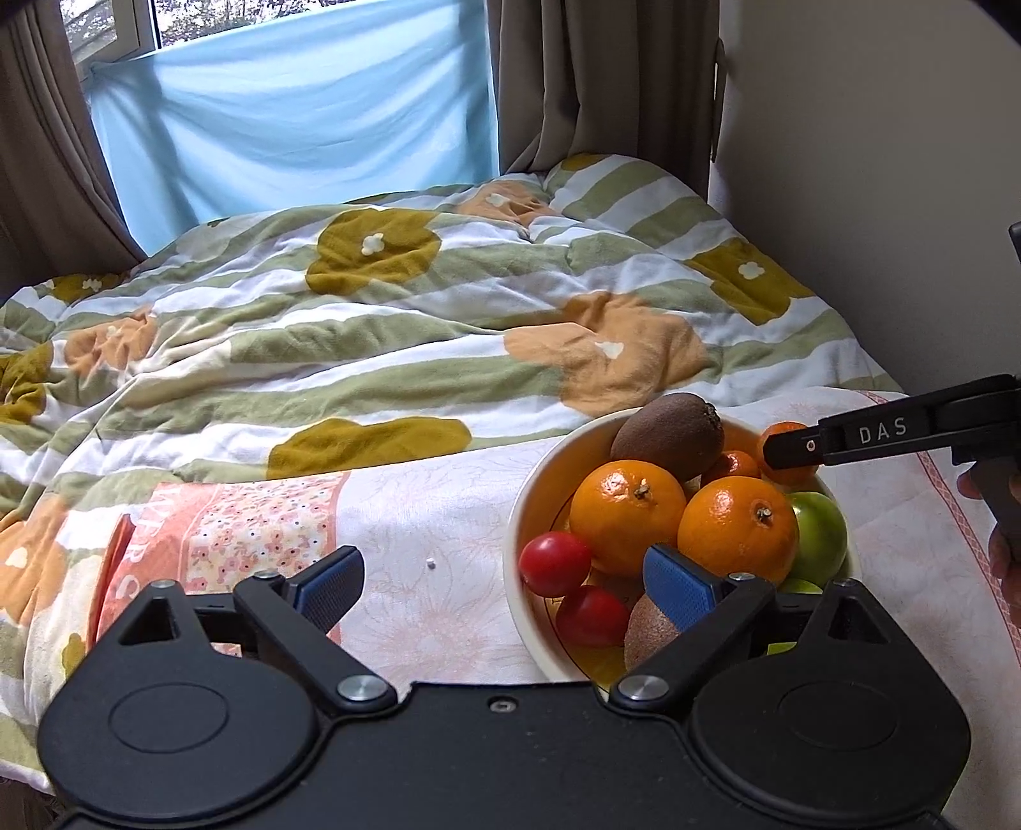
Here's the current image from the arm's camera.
If the two objects switched spots, which would shift left in the camera's view, the green apple @ [820, 523] or the red tomato @ [554, 563]? the green apple
A person facing the same way as the camera: which side of the green apple @ [820, 523] is the red tomato @ [554, 563] on for them, right or left? left
